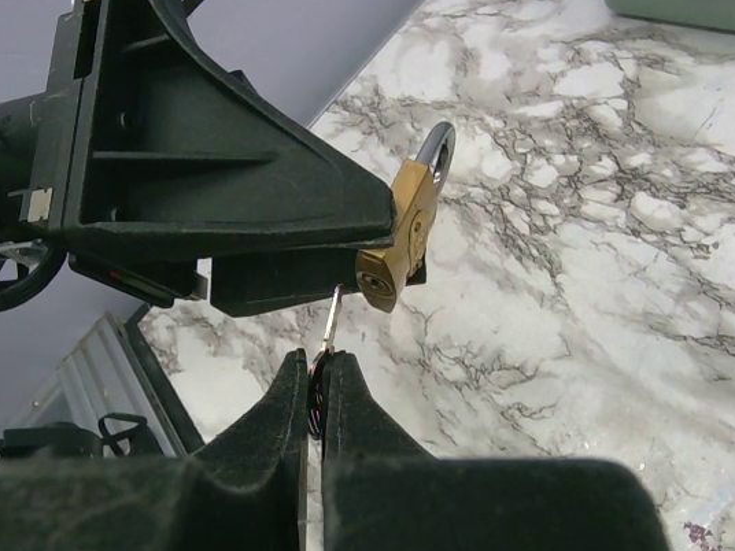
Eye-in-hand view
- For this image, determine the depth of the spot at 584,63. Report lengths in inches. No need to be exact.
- 19 in
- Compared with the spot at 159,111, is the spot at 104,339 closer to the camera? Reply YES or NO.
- NO
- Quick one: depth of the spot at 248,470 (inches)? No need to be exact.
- 3 in
